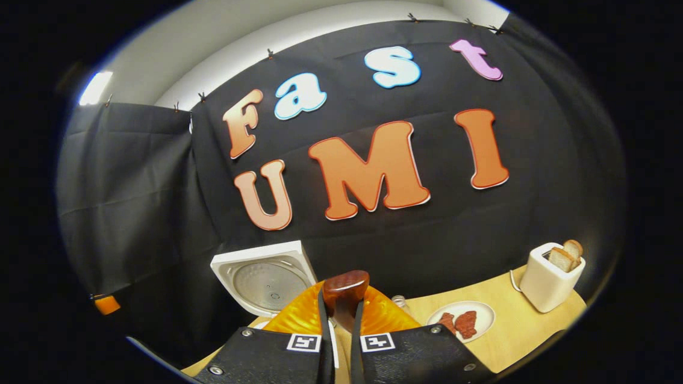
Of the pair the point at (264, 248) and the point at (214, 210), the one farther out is the point at (214, 210).
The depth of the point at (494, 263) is 20.4 in.
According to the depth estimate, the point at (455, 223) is 22.2 in from the camera.
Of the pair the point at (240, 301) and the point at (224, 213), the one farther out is the point at (224, 213).
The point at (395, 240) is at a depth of 24.7 in.
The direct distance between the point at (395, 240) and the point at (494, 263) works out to 17.2 in.
